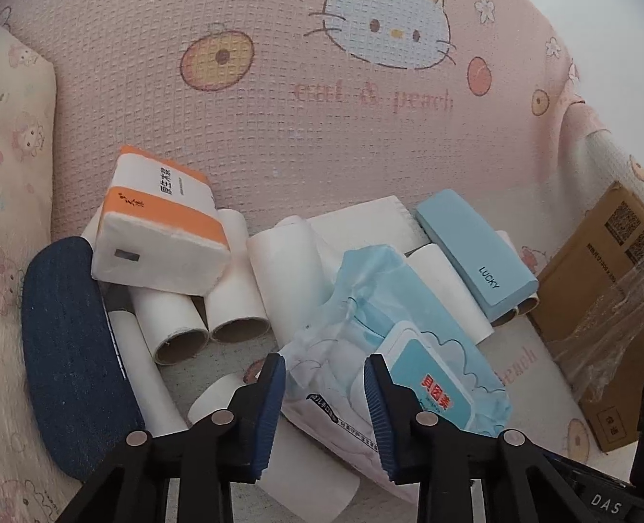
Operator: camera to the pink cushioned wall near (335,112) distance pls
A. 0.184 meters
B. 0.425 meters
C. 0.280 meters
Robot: C
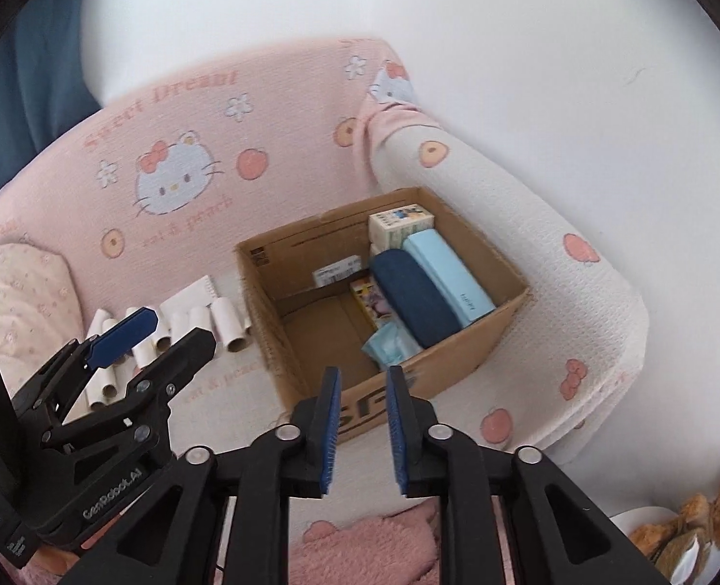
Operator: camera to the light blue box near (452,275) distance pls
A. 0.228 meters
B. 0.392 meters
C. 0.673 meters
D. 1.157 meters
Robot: B
